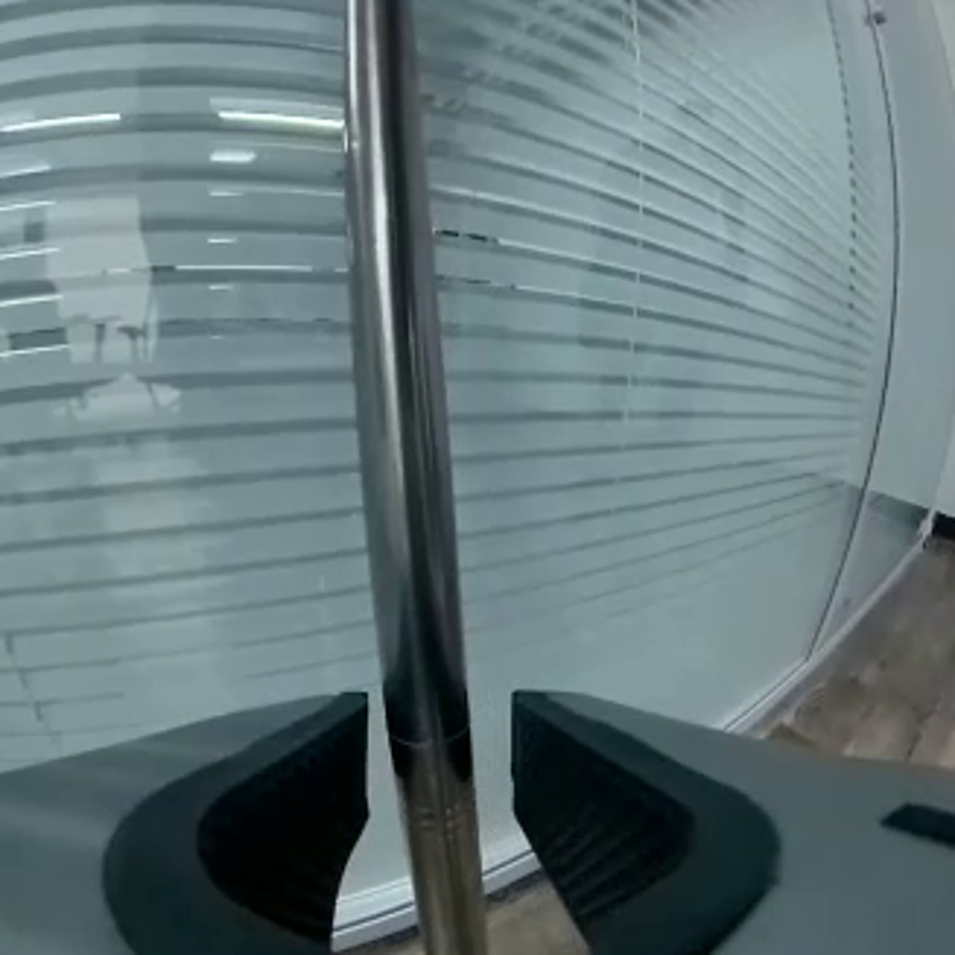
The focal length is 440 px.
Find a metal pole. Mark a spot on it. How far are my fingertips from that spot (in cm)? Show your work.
Where the fingertips would meet: at (476, 681), depth ≈ 11.0 cm
Metal pole: at (389, 202), depth ≈ 7.6 cm
Forward = object depth − fingertip depth = 7.6 − 11.0 = -3.4 cm
Right of the fingertips ≈ -1.9 cm
Down from the fingertips ≈ -10.7 cm
Straight-line distance = √(forward² + right² + down²) = √((-3.4)² + (-1.9)² + (-10.7)²) = 11.4 cm
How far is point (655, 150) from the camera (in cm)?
25.8
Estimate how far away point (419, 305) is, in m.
0.080
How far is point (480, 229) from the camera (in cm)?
22.9
